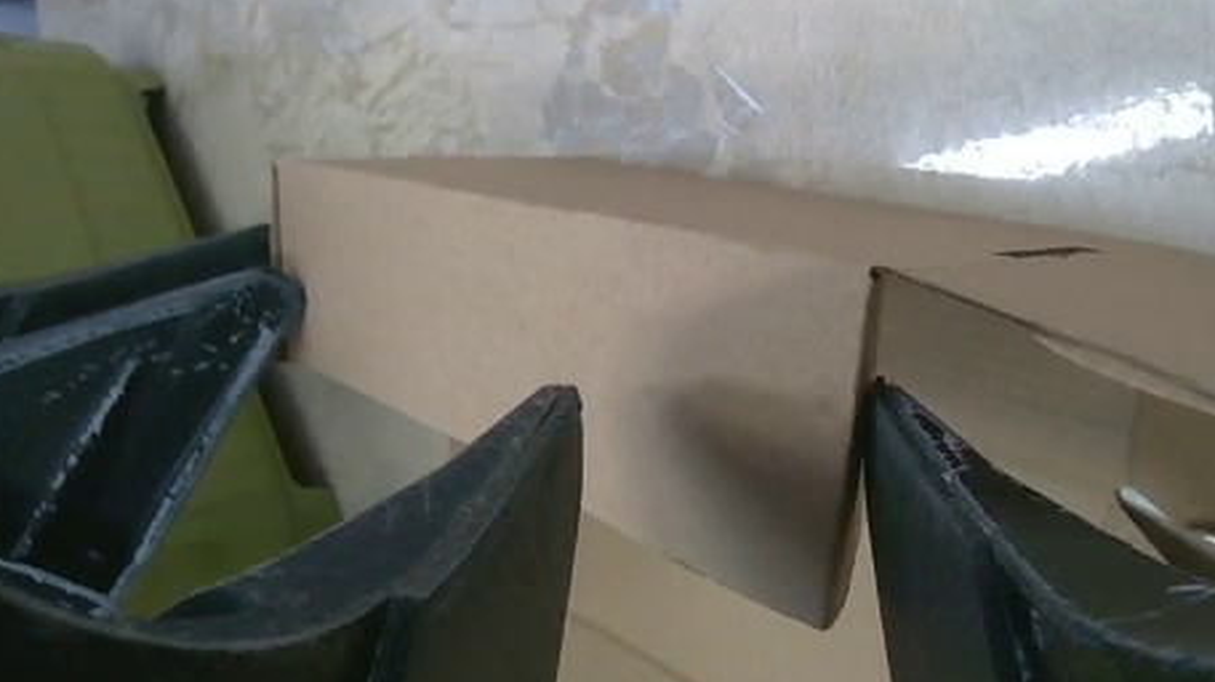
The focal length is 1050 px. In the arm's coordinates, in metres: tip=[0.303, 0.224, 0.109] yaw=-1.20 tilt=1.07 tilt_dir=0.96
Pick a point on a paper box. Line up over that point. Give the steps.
Paper box: at (720, 318)
Where the gripper would land: (717, 408)
Offset right in the picture ≈ 0.002 m
Offset up in the picture ≈ 0.013 m
Picture right, in the arm's axes = (cos(yaw), sin(yaw)) = (cos(-1.20), sin(-1.20)) = (0.362, -0.932)
Picture up, in the arm's axes = (-sin(yaw), cos(yaw)) = (0.932, 0.362)
Move = offset right * picture right + offset up * picture up = 0.002 * (0.362, -0.932) + 0.013 * (0.932, 0.362) = (0.013, 0.003) m
New position = tip + move = (0.303, 0.224) + (0.013, 0.003) = (0.316, 0.227) m
Length of the move = sqrt(0.013^2 + 0.003^2) = 0.013 m
Lined up before the move (within 0.02 m)? 0.013 < 0.02, so yes
